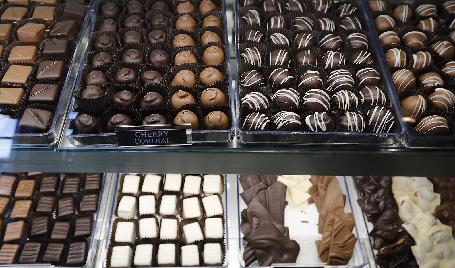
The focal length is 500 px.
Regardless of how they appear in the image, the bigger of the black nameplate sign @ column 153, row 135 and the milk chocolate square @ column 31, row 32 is the black nameplate sign.
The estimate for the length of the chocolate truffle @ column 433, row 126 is 1.1 inches.
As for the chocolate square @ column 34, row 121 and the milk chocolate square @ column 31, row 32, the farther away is the milk chocolate square.
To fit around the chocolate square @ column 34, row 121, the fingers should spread 1.2 inches.
